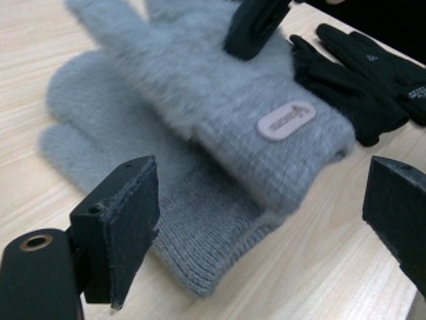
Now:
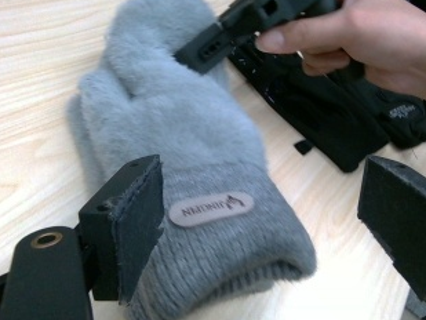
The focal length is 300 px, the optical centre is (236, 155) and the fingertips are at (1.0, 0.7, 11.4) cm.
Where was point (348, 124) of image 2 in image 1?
[366, 105]
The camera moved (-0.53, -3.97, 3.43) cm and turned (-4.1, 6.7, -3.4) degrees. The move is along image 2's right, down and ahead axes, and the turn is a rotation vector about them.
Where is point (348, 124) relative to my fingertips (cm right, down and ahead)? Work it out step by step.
Match in image 1: (366, 105)
Lens distortion: small
Corrected for the turn = (366, 105) rotated by (4.1, -6.7, 3.4) degrees = (331, 92)
Parallax in y = 92 - 124 = -32 px
Pixels from centre = 92 - 155 = -63 px
Depth = (focal length * move down - pixels from centre * move ahead) / parallax = (300 * (-3.97) - (-63) * 3.43) / (-32) = (-1191 - (-216.09)) / (-32) = -974.91 / (-32) = 30.5 cm
Right of the camera = (x - centre x) * depth / focal length = (348 - 236) * 30.5 / 300 = 11.4 cm
Down from the camera = (y - centre y) * depth / focal length = (124 - 155) * 30.5 / 300 = -3.2 cm
From the fingertips = (right, down, depth) - fingertips = (11.4, -3.2, 30.5) - (1.0, 0.7, 11.4) = (10.4, -3.9, 19.1) cm
Between the fingers? no
